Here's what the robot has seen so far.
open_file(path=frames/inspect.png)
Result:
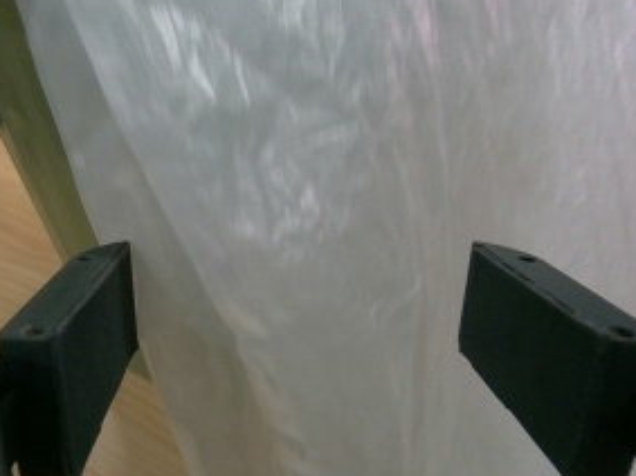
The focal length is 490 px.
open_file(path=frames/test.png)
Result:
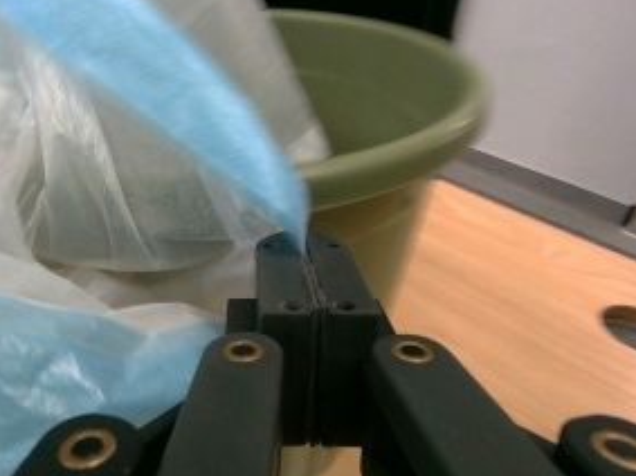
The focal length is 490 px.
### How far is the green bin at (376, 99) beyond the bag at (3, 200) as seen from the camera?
By about 4.9in.

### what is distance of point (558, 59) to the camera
Roughly 64.0in from the viewpoint.

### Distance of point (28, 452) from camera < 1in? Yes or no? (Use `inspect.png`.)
No.

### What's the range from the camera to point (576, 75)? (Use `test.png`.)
Close to 63.4in.

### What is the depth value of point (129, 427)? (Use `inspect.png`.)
That's 8.1in.

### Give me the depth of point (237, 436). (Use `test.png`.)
Somewhere near 2.1in.

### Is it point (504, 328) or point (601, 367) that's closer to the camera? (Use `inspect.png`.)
I'd say point (601, 367).

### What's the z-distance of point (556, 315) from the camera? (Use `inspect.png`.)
Approximately 3.3in.

